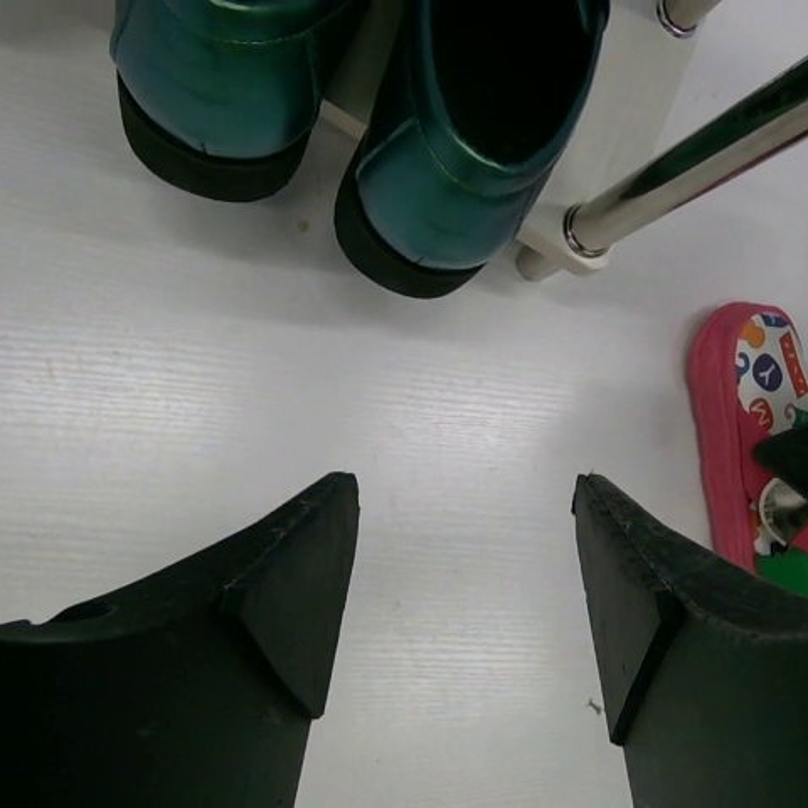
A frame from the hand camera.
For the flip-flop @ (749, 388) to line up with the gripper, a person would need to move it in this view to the left.
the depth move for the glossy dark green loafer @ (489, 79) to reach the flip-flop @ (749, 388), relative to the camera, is farther
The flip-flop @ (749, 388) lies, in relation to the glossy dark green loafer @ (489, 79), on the right side of it in the image.
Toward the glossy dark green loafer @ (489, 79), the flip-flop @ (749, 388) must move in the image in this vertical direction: up.
